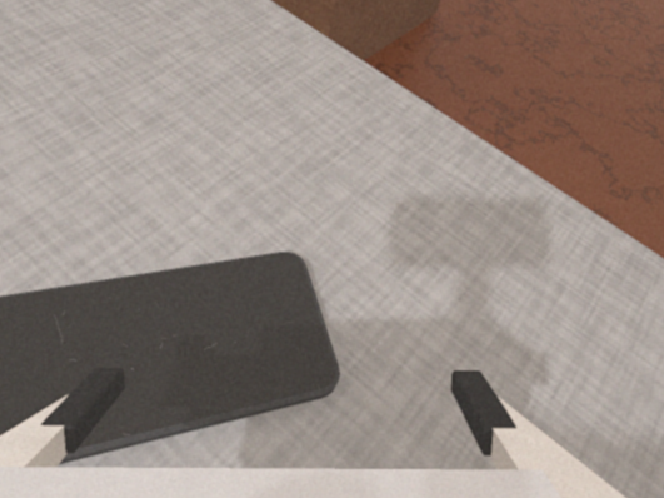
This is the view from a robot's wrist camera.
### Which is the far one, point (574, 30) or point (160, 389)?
Point (574, 30).

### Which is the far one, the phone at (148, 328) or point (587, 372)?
Point (587, 372).

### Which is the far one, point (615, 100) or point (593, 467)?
Point (615, 100).

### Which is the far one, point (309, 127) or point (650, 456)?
Point (309, 127).

